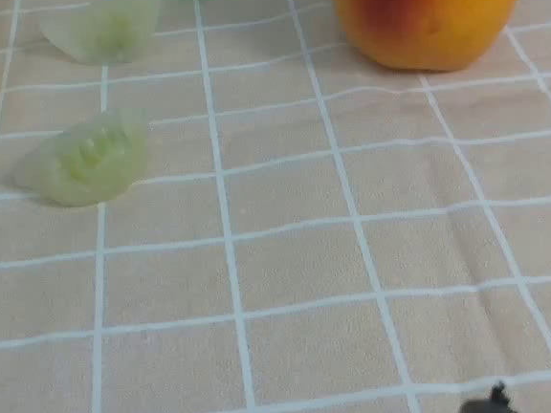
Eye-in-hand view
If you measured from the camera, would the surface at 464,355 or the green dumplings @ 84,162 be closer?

The surface at 464,355 is nearer the lens.

